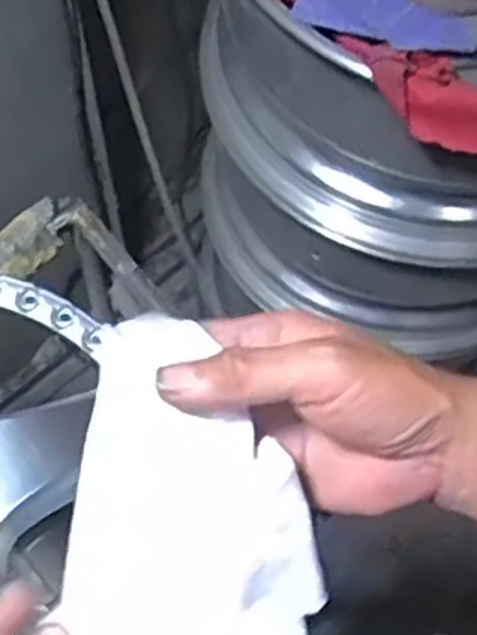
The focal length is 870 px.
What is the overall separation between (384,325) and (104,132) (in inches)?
15.98

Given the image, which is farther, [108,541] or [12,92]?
[12,92]

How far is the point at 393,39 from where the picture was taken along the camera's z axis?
0.66 metres

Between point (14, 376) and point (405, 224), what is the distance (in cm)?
77.1

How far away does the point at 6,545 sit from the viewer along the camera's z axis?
0.54 m

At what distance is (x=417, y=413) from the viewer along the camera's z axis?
1.116ft

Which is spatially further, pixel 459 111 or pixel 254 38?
pixel 254 38

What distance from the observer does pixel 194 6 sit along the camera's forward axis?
3.460 feet

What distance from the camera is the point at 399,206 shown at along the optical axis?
2.592ft

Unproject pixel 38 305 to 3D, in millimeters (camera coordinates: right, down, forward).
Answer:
(-152, -9, 665)

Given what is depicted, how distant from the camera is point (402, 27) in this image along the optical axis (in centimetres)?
65.8

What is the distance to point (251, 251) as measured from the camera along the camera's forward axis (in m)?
1.01

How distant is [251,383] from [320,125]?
47.3 centimetres

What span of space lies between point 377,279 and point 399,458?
56.9cm

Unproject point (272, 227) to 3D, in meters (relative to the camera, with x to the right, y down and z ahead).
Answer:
(0.037, -0.097, 0.947)

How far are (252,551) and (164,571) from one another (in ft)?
0.13

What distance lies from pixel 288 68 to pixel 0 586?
474mm

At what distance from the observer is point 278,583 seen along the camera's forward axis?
1.190ft

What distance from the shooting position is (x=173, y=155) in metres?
1.19

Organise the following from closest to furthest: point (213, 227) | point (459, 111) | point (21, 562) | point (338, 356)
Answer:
1. point (338, 356)
2. point (21, 562)
3. point (459, 111)
4. point (213, 227)

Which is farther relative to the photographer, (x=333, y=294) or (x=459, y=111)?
(x=333, y=294)

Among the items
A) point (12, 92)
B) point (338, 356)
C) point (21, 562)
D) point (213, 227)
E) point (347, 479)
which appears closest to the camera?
point (338, 356)

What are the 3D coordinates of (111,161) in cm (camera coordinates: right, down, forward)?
(-15.8, -19.4, 109.9)
